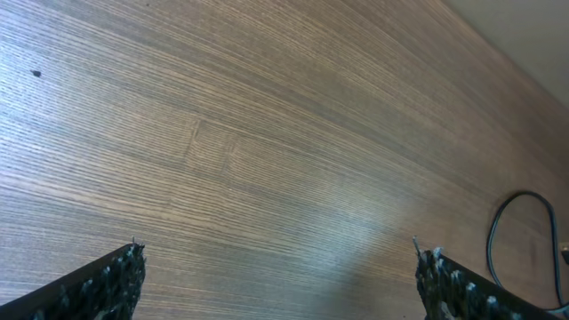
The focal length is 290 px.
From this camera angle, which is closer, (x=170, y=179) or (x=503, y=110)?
(x=170, y=179)

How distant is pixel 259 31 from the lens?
0.939ft

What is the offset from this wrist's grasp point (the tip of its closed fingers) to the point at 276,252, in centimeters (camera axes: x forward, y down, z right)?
(19.9, 6.0, -0.7)

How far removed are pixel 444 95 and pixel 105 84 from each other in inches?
16.06

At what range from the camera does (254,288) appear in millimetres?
285

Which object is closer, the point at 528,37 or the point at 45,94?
the point at 45,94

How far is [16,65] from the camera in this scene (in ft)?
0.68

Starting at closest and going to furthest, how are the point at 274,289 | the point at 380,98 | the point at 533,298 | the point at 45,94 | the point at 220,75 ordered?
the point at 45,94
the point at 220,75
the point at 274,289
the point at 380,98
the point at 533,298

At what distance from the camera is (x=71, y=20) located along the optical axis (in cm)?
22.1

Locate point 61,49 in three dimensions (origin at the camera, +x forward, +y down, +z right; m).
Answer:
(0.218, -0.085, -0.171)

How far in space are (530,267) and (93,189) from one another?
663mm

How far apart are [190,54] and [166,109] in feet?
0.18

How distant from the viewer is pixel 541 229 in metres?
0.52

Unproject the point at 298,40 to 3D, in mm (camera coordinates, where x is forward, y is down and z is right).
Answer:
(305, -127, 14)

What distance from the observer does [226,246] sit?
10.72 inches

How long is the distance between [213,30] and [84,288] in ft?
0.82

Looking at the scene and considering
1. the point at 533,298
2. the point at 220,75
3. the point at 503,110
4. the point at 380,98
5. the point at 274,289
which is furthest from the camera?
the point at 533,298

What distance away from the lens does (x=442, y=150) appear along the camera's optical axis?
15.81 inches

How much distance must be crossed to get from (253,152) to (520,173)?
0.48 meters

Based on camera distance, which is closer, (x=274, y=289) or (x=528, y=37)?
(x=274, y=289)

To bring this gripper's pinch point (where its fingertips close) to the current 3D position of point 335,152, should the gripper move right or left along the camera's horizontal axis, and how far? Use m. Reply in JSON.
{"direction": "right", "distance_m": 0.058}

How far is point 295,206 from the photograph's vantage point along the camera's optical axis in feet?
1.00

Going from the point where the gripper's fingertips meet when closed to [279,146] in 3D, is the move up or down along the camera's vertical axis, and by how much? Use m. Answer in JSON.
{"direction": "up", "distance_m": 0.049}

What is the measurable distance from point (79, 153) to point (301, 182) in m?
0.20

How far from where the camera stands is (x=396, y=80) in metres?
0.36

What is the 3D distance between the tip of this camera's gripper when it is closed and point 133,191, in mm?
191

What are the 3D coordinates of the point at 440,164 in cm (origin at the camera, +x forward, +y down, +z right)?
(40.0, 0.6, 21.6)
